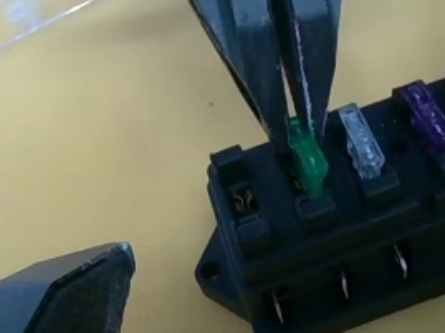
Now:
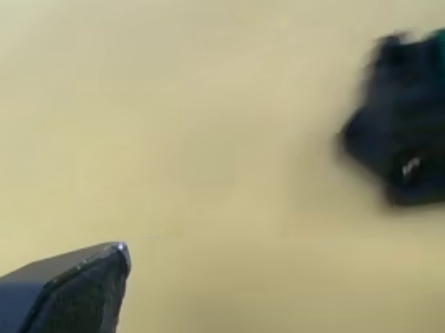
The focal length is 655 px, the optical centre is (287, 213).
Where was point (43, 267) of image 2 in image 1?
on the gripper
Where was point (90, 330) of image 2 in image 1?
on the gripper
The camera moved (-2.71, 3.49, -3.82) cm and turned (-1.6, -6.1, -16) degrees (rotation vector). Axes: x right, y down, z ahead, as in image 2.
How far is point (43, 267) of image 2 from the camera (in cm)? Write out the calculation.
Match in image 1: it moves with the camera, so can't triangulate
Depth ~ 8.4 cm
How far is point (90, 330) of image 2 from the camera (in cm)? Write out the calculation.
Match in image 1: it moves with the camera, so can't triangulate
Depth ~ 8.4 cm
